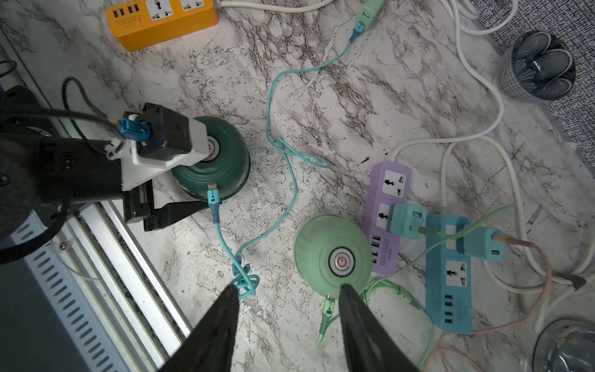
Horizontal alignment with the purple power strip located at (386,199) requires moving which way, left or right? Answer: right
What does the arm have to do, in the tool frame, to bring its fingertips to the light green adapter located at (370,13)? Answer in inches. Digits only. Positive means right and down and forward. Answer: 5, -7, 15
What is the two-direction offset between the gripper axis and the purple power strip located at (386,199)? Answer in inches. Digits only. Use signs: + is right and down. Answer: 6, 3
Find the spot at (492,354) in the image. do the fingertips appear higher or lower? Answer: higher
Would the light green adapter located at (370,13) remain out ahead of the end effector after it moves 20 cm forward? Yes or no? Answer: yes
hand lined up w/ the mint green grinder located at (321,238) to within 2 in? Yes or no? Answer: no
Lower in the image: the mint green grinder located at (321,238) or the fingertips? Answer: the fingertips
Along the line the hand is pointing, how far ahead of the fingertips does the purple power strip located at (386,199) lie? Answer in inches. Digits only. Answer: 8
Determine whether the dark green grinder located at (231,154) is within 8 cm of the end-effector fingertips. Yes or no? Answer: no
